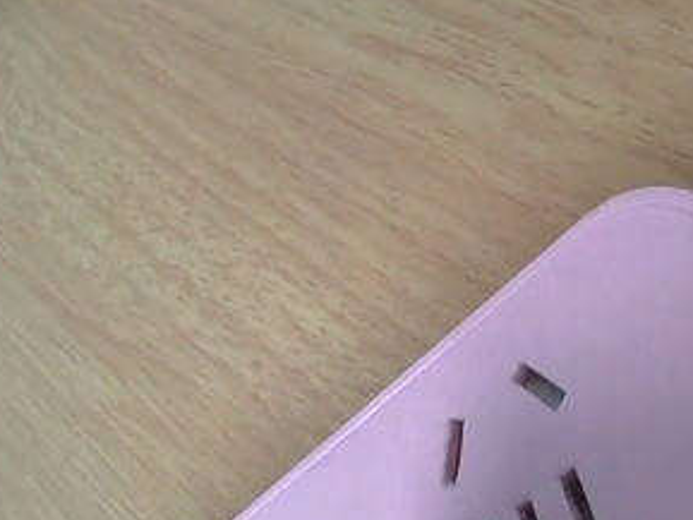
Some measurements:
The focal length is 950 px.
In this image, the depth of the spot at pixel <672, 434> is roughly eight centimetres.
From where the picture was taken, the spot at pixel <65, 269> is about twenty-two centimetres away.
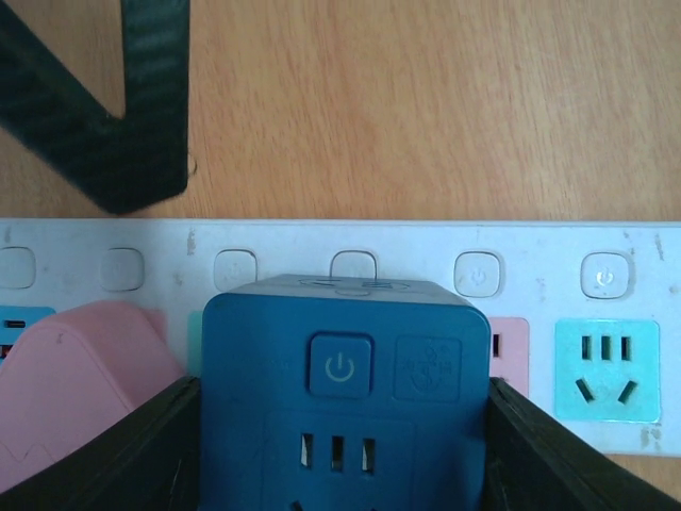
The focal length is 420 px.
In this image, the depth of the spot at pixel <492, 429> is roughly eight centimetres.
From where the picture was taken, the spot at pixel <295, 245> is about fourteen centimetres away.
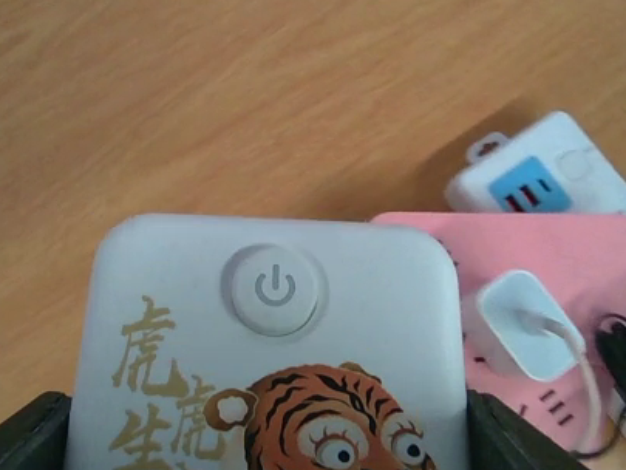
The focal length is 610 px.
In this image, the depth of the spot at pixel <362, 166> is roughly thirty-six centimetres.
From where the picture was taken, the spot at pixel <147, 170> is about thirty-five centimetres away.
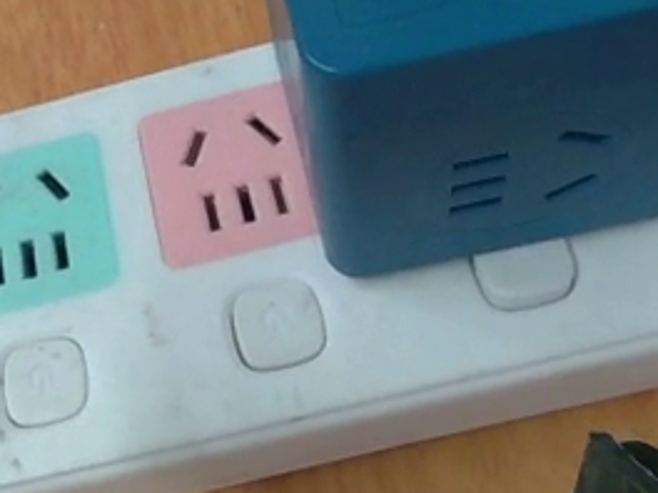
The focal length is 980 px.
In this image, the depth of the spot at pixel <634, 38> is roughly thirteen centimetres.
From where the picture was taken, the spot at pixel <504, 80> is about thirteen centimetres away.
